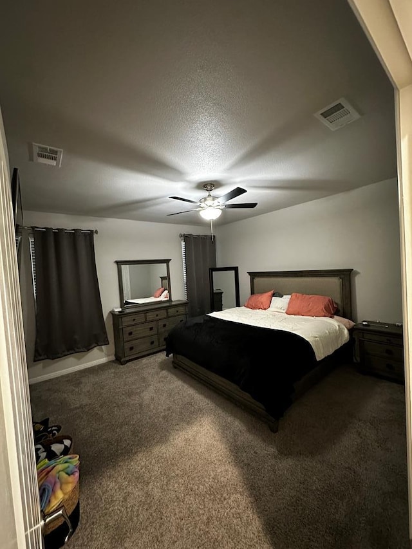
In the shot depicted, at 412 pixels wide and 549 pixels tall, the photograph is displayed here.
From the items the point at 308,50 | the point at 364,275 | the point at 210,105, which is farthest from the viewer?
the point at 364,275

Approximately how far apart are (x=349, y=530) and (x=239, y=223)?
4.45m

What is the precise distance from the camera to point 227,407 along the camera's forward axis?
229 centimetres

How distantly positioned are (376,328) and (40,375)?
15.3 feet

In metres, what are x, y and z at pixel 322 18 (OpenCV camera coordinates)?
(0.49, -1.07, 0.90)

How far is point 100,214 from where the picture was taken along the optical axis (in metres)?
3.54

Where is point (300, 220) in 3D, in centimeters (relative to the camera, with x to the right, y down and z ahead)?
(165, -94, 375)

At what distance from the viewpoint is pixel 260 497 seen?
1403 mm

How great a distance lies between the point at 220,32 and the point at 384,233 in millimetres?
3053

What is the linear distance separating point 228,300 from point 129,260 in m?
2.41

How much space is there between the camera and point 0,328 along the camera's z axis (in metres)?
0.42

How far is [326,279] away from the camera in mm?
3420

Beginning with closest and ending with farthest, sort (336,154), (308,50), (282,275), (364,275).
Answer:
1. (308,50)
2. (336,154)
3. (364,275)
4. (282,275)

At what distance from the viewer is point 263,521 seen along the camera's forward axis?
1.27 meters

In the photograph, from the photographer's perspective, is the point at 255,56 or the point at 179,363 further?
the point at 179,363

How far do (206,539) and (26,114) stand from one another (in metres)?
2.71

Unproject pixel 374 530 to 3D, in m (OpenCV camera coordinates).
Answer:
(0.95, 1.44, 1.21)

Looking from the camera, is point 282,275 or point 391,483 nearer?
point 391,483

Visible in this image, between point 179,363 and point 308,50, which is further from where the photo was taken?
point 179,363

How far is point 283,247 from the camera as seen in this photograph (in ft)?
13.3

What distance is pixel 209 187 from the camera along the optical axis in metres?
2.56

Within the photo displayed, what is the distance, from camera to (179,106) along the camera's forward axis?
1.33 metres

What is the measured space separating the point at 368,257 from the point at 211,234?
10.6 ft
